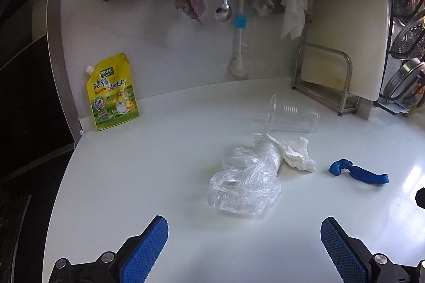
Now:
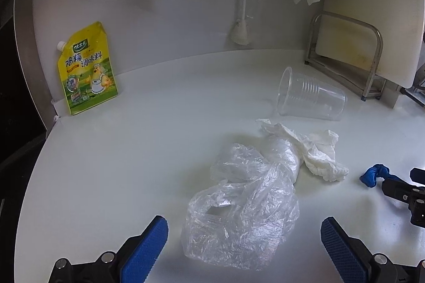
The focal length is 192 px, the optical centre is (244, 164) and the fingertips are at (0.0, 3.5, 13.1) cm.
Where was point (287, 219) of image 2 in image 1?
[272, 190]
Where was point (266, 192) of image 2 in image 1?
[258, 173]
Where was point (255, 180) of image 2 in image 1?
[251, 167]
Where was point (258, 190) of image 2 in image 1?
[253, 172]
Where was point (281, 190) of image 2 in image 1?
[267, 173]
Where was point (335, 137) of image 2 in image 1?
[305, 141]
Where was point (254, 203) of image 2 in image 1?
[250, 179]
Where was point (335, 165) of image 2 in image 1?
[304, 158]
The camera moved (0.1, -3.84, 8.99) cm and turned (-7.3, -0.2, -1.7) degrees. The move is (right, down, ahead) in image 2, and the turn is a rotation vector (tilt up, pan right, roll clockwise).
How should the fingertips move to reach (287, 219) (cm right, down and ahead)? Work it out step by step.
Same point in image 1: (272, 190)
Lens distortion: small
With the camera's turn undone = (272, 190) rotated by (7.3, 0.2, 1.7) degrees = (272, 166)
Shift in y = 166 - 219 = -53 px
Pixels from centre = 166 - 164 = 2 px
Depth = (focal length * move down - pixels from centre * move ahead) / shift = (192 * (-3.84) - 2 * 8.99) / (-53) = (-737.28 - 17.98) / (-53) = -755.26 / (-53) = 14.3 cm
Right of the camera ~ 3.3 cm
Down from the camera ~ 4.3 cm
From the fingertips = (right, down, depth) - fingertips = (3.3, 4.3, 14.3) - (0.0, 3.5, 13.1) = (3.3, 0.8, 1.2) cm
Is that point where the fingertips would close? maybe
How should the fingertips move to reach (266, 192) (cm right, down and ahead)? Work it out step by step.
Same point in image 1: (258, 173)
Lens distortion: small
With the camera's turn undone = (258, 173) rotated by (7.3, 0.2, 1.7) degrees = (259, 149)
Shift in y = 149 - 192 = -43 px
Pixels from centre = 149 - 164 = -15 px
Depth = (focal length * move down - pixels from centre * move ahead) / shift = (192 * (-3.84) - (-15) * 8.99) / (-43) = (-737.28 - (-134.85)) / (-43) = -602.43 / (-43) = 14.0 cm
Right of the camera = (x - centre x) * depth / focal length = (266 - 244) * 14.0 / 192 = 1.6 cm
Down from the camera = (y - centre y) * depth / focal length = (192 - 164) * 14.0 / 192 = 2.0 cm
From the fingertips = (right, down, depth) - fingertips = (1.6, 2.0, 14.0) - (0.0, 3.5, 13.1) = (1.6, -1.5, 0.9) cm
Is that point where the fingertips would close? maybe
